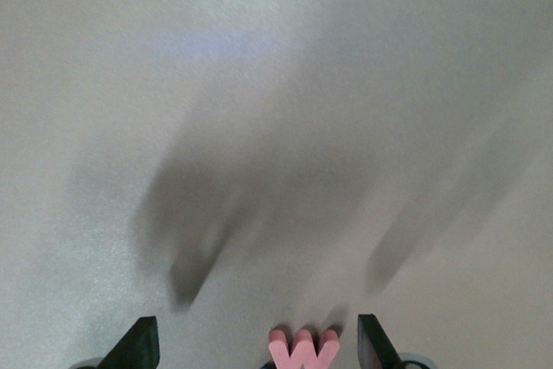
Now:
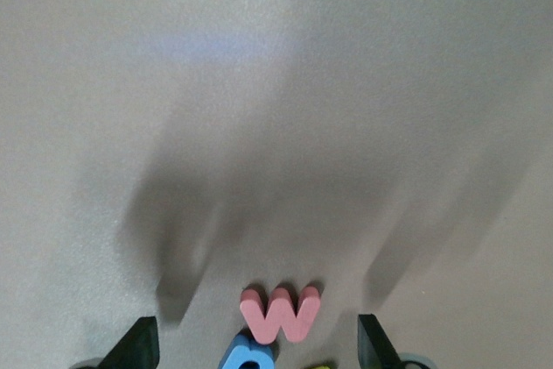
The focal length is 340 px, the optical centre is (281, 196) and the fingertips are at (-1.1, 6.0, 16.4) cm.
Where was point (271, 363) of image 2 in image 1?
out of view
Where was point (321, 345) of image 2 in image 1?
out of view
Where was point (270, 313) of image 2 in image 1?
[294, 353]
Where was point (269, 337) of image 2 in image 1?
out of view
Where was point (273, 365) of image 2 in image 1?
out of view
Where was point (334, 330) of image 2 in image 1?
out of view
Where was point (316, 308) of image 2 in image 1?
[335, 350]
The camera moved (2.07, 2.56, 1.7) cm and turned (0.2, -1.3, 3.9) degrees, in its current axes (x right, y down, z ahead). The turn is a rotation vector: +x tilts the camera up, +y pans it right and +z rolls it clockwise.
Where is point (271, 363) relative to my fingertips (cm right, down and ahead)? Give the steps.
In image 1: out of view, so can't triangulate
Depth by eye ~ 15.6 cm
Right of the camera = (x - centre x) * depth / focal length = (271 - 281) * 15.6 / 340 = -0.5 cm
Down from the camera = (y - centre y) * depth / focal length = (363 - 196) * 15.6 / 340 = 7.7 cm
Offset = (right, down, depth) - fingertips = (-0.5, 7.7, 15.6) - (-1.1, 6.0, 16.4) = (0.6, 1.7, -0.8) cm
Between the fingers? maybe
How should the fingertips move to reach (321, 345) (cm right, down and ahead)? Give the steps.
In image 1: out of view, so can't triangulate
Depth by eye ~ 16.6 cm
Right of the camera = (x - centre x) * depth / focal length = (321 - 281) * 16.6 / 340 = 2.0 cm
Down from the camera = (y - centre y) * depth / focal length = (345 - 196) * 16.6 / 340 = 7.3 cm
Offset = (right, down, depth) - fingertips = (2.0, 7.3, 16.6) - (-1.1, 6.0, 16.4) = (3.1, 1.3, 0.2) cm
Between the fingers? maybe
